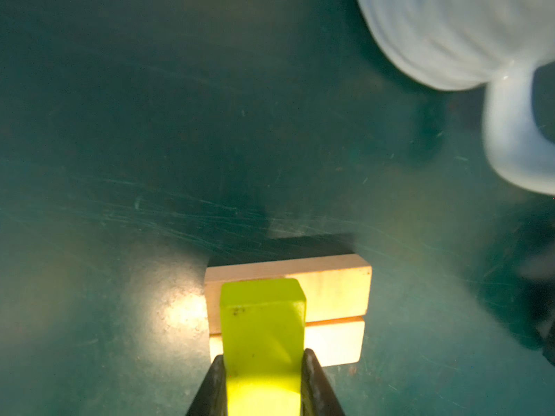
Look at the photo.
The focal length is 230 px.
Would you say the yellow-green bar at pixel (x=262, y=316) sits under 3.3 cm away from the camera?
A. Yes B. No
B
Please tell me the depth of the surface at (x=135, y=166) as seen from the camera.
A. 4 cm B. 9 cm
B
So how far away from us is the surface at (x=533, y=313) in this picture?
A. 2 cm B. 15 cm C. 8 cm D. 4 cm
B
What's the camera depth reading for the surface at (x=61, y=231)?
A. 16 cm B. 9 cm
B
